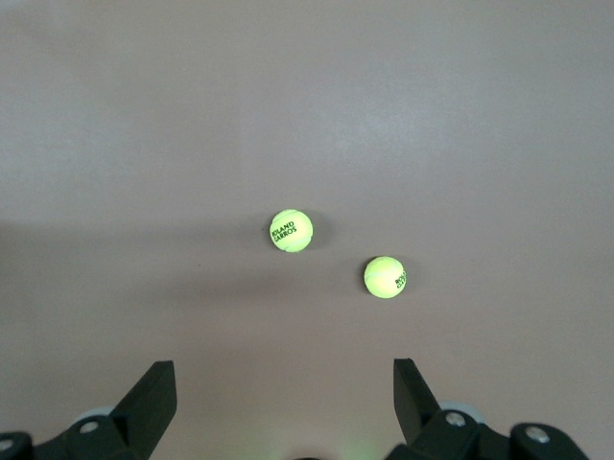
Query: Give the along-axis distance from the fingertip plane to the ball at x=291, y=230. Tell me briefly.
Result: Around 42.6 cm forward.
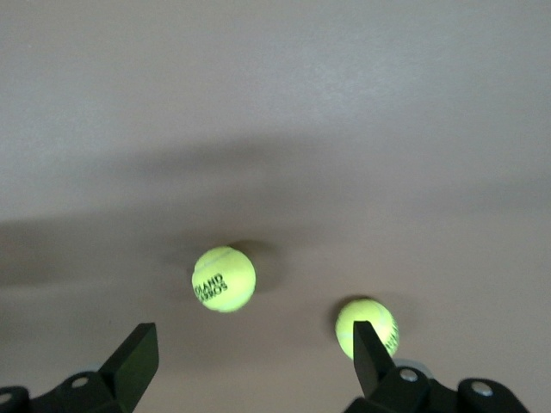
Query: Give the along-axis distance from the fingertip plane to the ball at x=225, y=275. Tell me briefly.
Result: Around 18.3 cm forward.
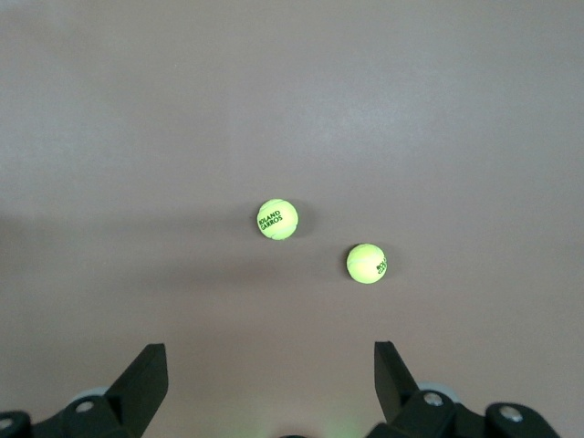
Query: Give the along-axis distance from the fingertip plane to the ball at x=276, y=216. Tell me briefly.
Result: Around 42.7 cm forward.
